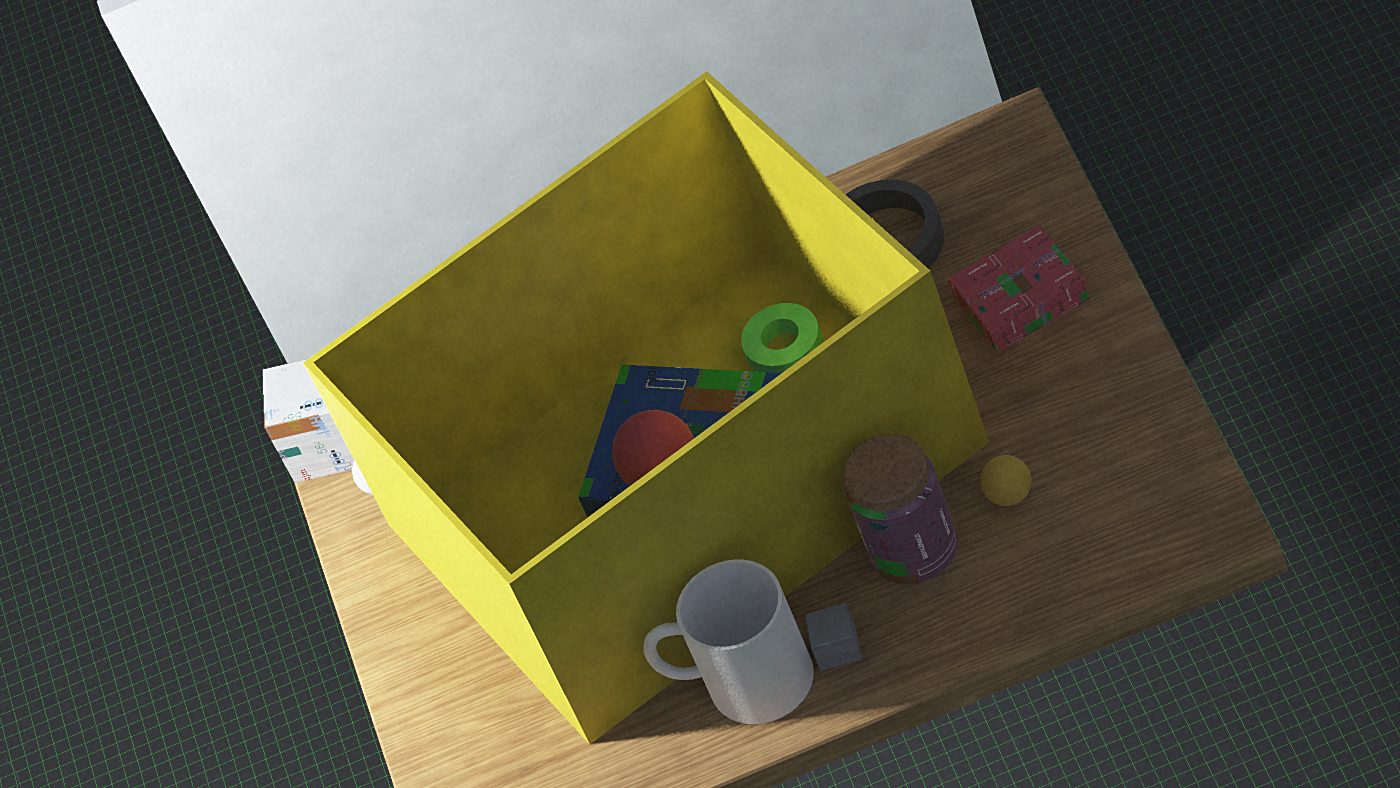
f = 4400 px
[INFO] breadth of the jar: 7 centimeters.
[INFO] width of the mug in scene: 13 centimeters.
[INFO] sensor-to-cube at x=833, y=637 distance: 337 centimeters.
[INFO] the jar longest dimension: 12 centimeters.
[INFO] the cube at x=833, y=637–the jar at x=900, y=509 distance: 11 centimeters.
